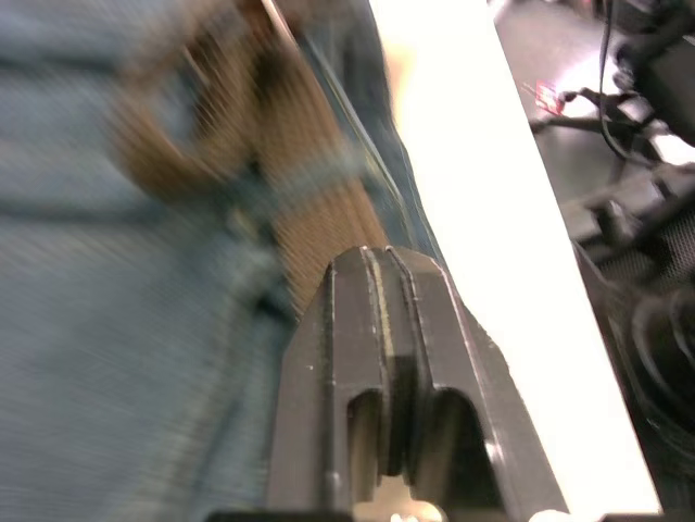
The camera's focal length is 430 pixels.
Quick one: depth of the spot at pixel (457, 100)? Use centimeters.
It's about 26.6cm away.
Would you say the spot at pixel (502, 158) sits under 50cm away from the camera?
Yes.
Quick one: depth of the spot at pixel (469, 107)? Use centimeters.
Estimated at 26.7cm.
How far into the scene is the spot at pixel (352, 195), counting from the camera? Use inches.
It's roughly 4.3in from the lens.
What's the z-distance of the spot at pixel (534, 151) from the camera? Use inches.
Somewhere near 10.4in.
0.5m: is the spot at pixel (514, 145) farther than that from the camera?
No.
